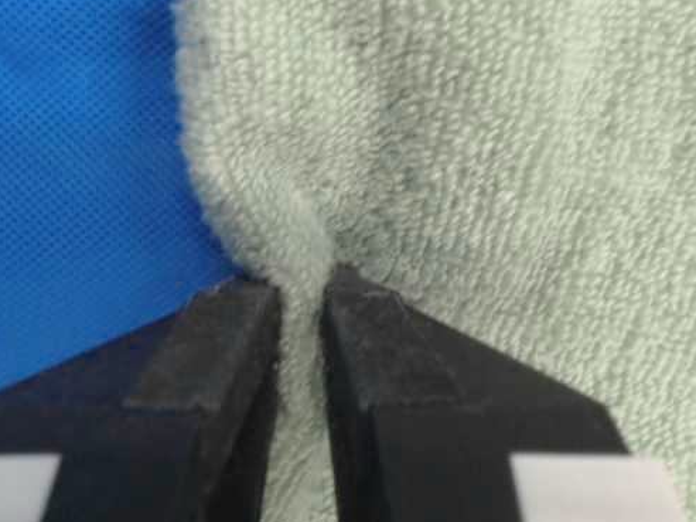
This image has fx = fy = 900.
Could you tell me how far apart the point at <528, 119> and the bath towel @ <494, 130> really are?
0.5 centimetres.
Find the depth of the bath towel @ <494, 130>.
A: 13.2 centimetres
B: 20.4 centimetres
A
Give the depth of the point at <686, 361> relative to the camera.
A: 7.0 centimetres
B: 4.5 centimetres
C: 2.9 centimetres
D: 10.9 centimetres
D
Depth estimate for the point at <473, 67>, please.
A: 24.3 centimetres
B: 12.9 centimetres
B
